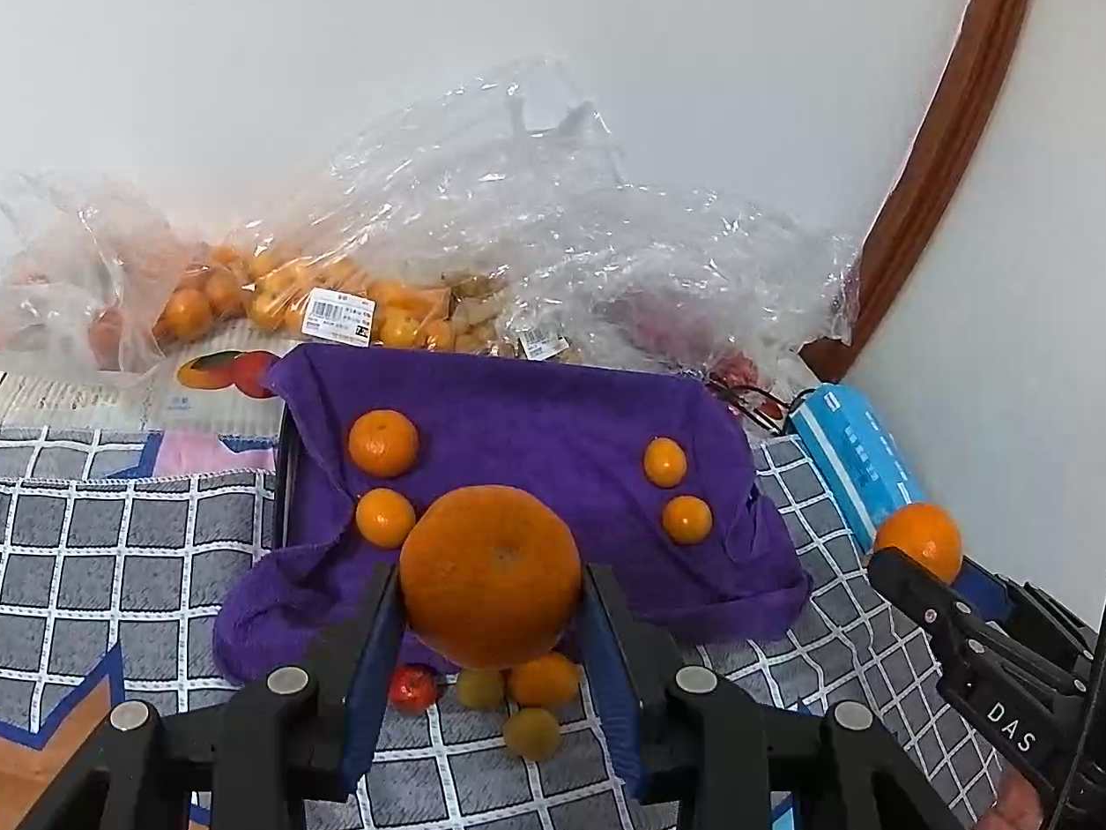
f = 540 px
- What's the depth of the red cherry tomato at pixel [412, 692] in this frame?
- 9.1 inches
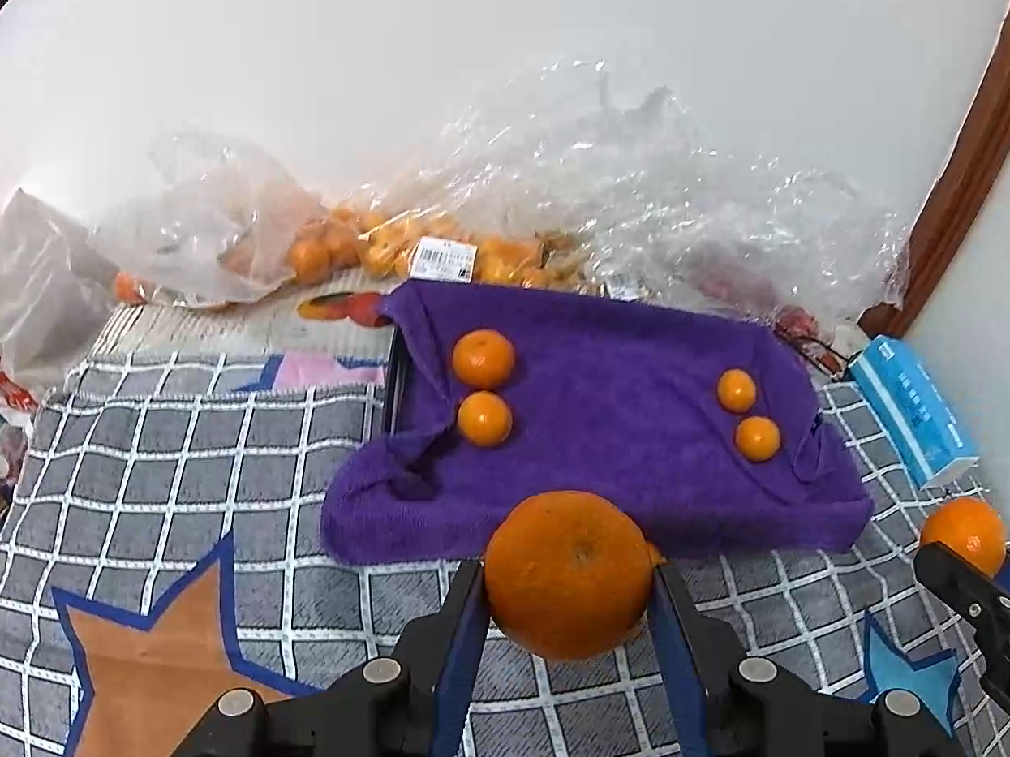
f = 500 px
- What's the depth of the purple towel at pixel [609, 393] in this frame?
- 14.4 inches
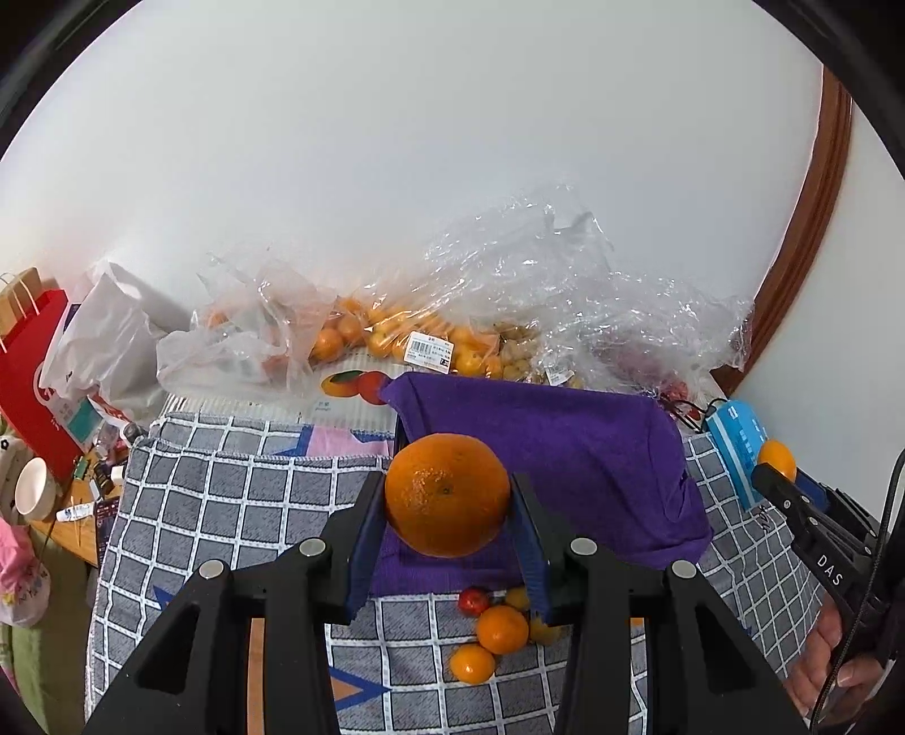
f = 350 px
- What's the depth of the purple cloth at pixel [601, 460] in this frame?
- 14.0 inches
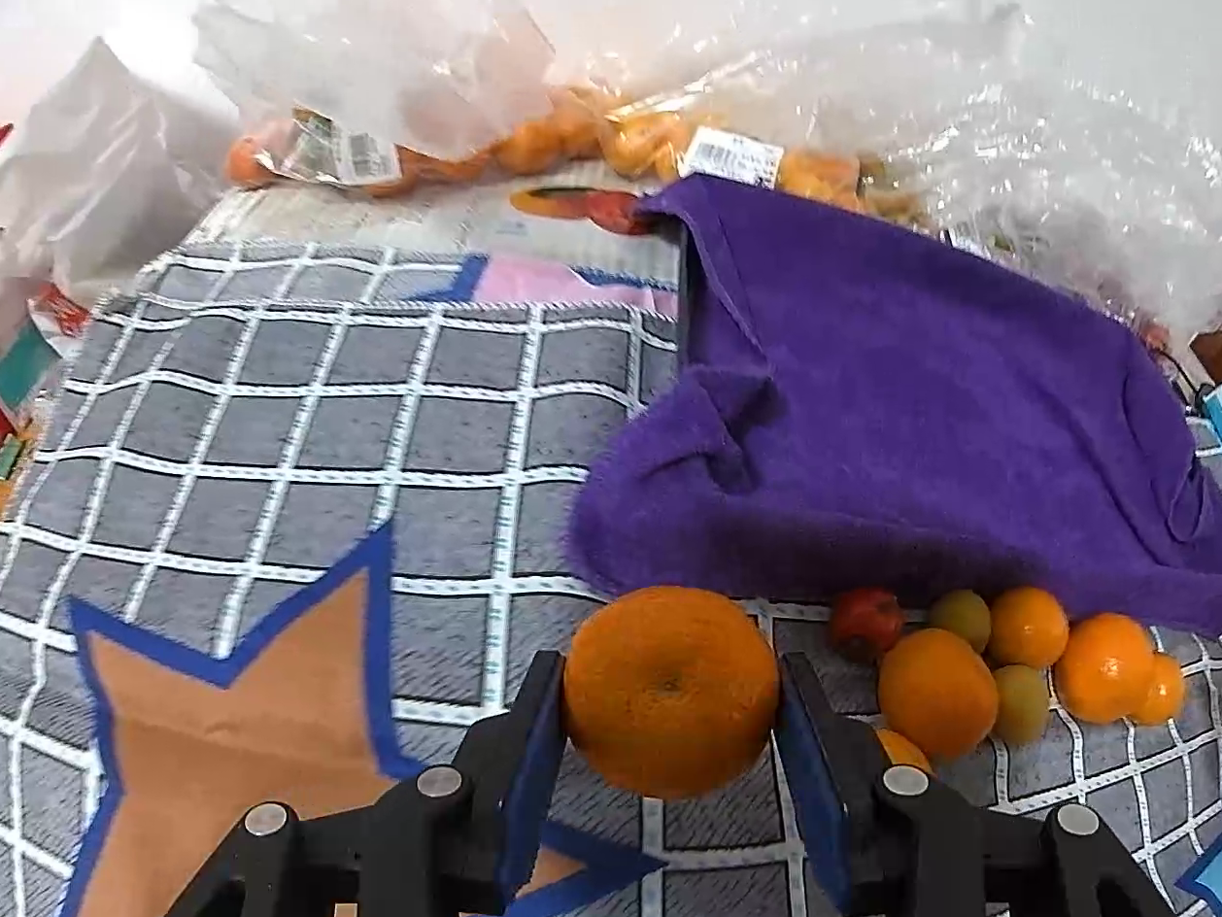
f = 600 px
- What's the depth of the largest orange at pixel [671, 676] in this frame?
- 3.8 inches
